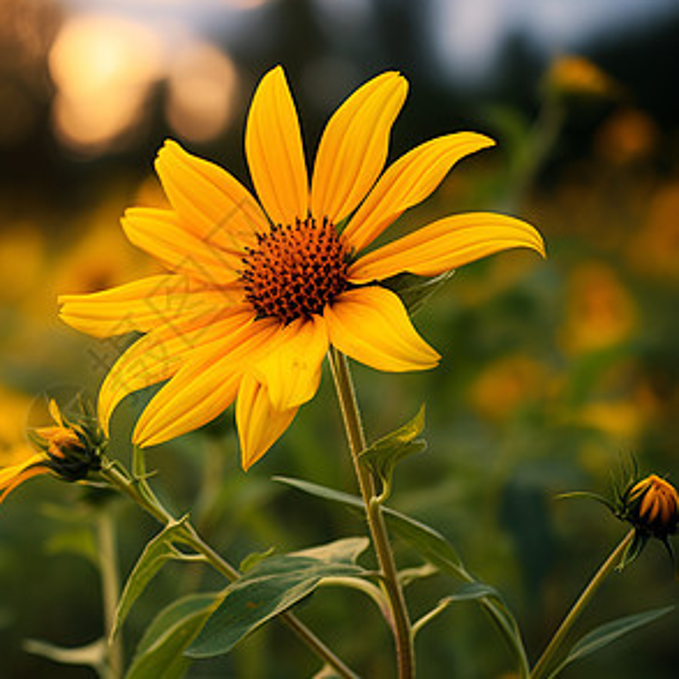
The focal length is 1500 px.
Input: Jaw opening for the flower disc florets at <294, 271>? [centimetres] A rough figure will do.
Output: That'd be about 2 centimetres.
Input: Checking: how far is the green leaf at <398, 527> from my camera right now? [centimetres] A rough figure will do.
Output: The camera is 27 centimetres from the green leaf at <398, 527>.
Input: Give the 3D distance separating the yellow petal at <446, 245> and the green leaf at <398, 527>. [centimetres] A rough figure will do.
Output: About 5 centimetres.
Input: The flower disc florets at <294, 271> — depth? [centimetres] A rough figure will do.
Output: 29 centimetres from the camera.
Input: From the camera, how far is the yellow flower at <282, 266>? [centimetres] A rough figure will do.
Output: Roughly 29 centimetres from the viewpoint.
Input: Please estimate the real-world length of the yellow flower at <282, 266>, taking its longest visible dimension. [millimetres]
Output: I'd guess 89 millimetres.
